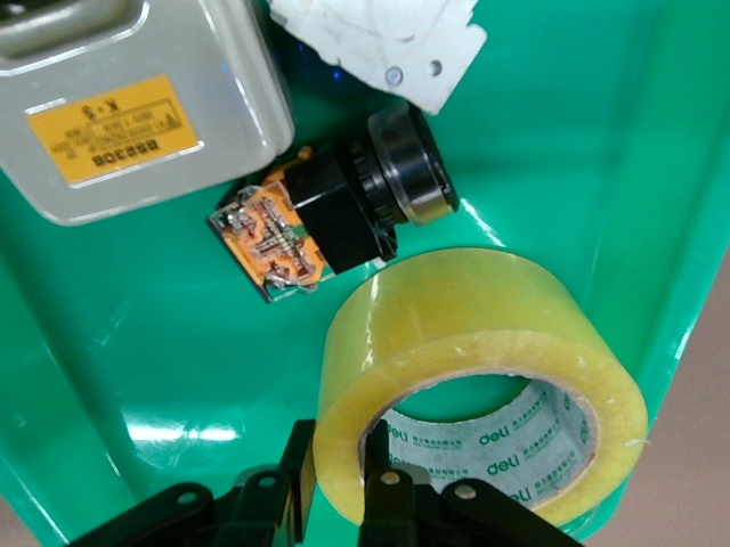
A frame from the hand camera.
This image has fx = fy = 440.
Prompt: I'd like the distance from the camera to the surface at [535, 376].
Response: approximately 12.9 cm

Prompt: How far is the small circuit board located at [331, 217] from me, looking through this camera?
Response: approximately 12.1 cm

Prompt: How much distance separates the camera from the surface at [489, 468]?
Response: approximately 18.3 cm

Prompt: How far away does the surface at [138, 487] sit from the point where this was shot?
Response: approximately 22.4 cm

Prompt: How far does the camera sit from the grey switch box located at [126, 103]?
Response: approximately 8.6 cm

Prompt: The surface at [154, 466] farther than the surface at [658, 160] by?
Response: approximately 7.8 cm

Prompt: Where along the depth axis is the surface at [480, 276], counting from the camera?
Response: approximately 14.2 cm

